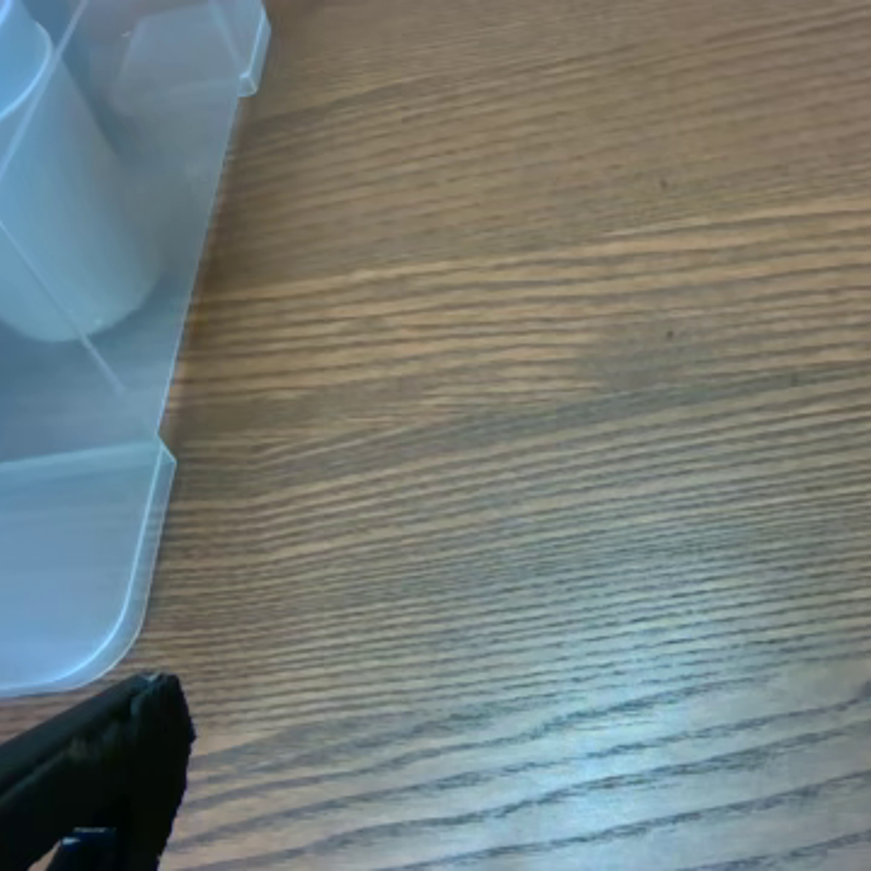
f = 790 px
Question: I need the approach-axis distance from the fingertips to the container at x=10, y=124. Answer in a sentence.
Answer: Depth-wise, along the approach, the container at x=10, y=124 lies in front of the fingers by 14.1 centimetres.

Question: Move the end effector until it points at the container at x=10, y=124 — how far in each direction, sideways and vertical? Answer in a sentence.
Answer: To face the container at x=10, y=124 head-on, the hand should translate 13.9 centimetres left and 6.0 centimetres up.

